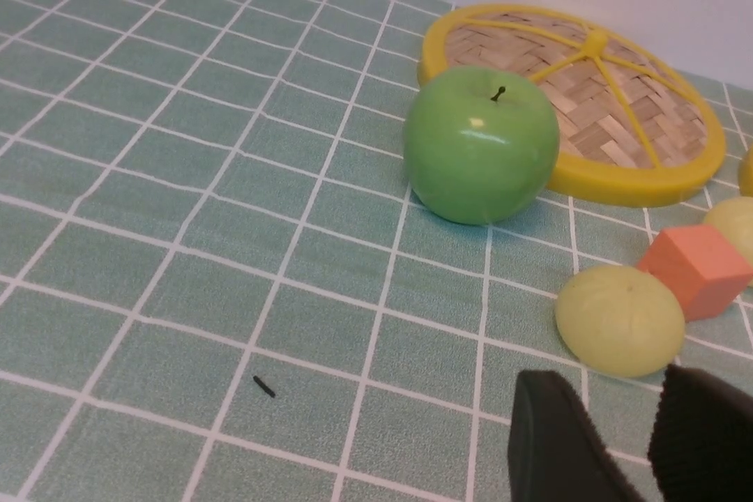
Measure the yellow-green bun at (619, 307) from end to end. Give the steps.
Physical span ≈ 5.0 cm
Edge pixels: (616, 376), (622, 265)
Apparent span = sqrt((622 - 616)^2 + (376 - 265)^2) = 111 px
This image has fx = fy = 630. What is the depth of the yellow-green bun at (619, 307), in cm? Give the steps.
Distance = focal length * physical span / apparent span = 630 * 5.0 / 111 = 28.4 cm
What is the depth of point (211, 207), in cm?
30.4
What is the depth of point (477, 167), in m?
0.29
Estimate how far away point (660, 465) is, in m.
0.11
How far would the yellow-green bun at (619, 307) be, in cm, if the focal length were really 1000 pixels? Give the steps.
Distance = focal length * physical span / apparent span = 1000 * 5.0 / 111 = 45.0 cm
